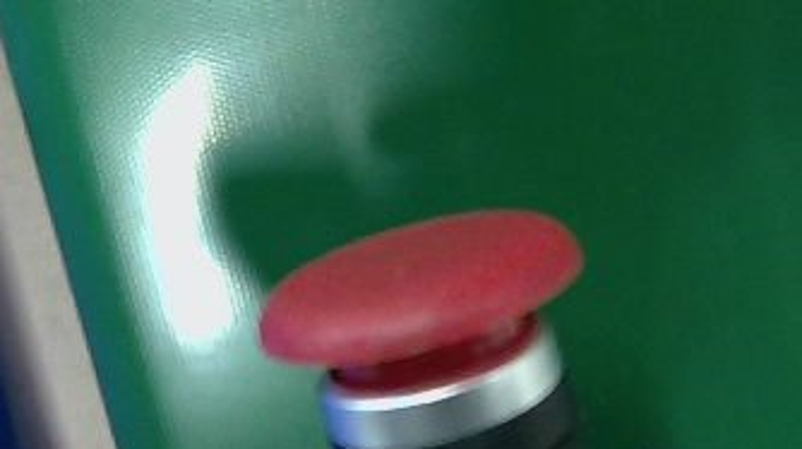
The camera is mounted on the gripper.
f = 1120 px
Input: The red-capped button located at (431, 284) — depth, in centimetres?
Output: Roughly 14 centimetres from the viewpoint.
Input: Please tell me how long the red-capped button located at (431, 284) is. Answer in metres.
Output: Approximately 0.04 metres.
